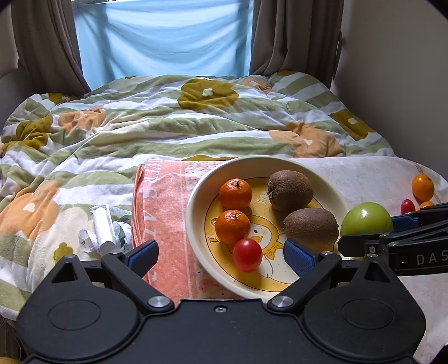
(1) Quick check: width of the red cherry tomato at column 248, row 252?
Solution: About 2.8 centimetres.
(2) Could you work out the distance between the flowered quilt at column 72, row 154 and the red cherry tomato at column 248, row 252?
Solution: About 75.6 centimetres.
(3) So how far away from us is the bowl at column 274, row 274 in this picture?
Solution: About 20.2 centimetres.
